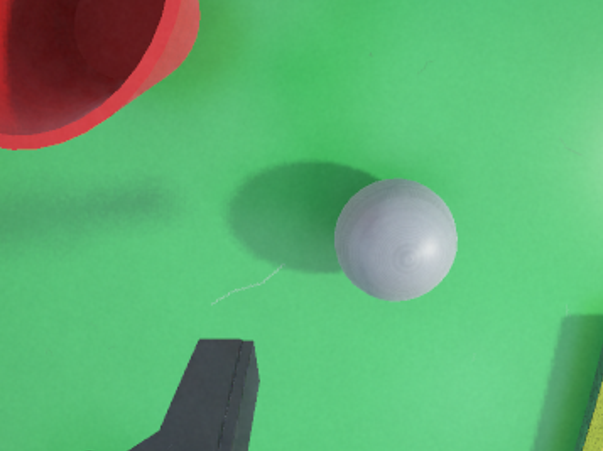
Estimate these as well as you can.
I'd like the distance from the camera to the spot at pixel x=436, y=210. In m, please. Reply in plain English.
Close to 0.166 m.
Relative to the ball seen at x=396, y=240, how far back does the spot at pixel x=353, y=357 sit? In m, please. Reply in plain English.
About 0.053 m further away.
Which of the spot at pixel x=203, y=4 or the spot at pixel x=282, y=379 is the shorter distance from the camera? Reply in plain English.
It looks like the spot at pixel x=203, y=4 is nearer.
What's the camera depth reading for the spot at pixel x=152, y=125? In m, please. Reply in plain English.
It's about 0.188 m away.
Estimate how far from the lens the spot at pixel x=264, y=374 is. In m, please. Reply in plain English.
Depth: 0.214 m.
How far is the spot at pixel x=553, y=315 from where the picture was taken? In m, please. Reply in plain English.
I'd estimate 0.211 m.
For the log: distance between the ball seen at x=396, y=240 and the spot at pixel x=553, y=315? In m, please. Reply in plain English.
I get 0.096 m.
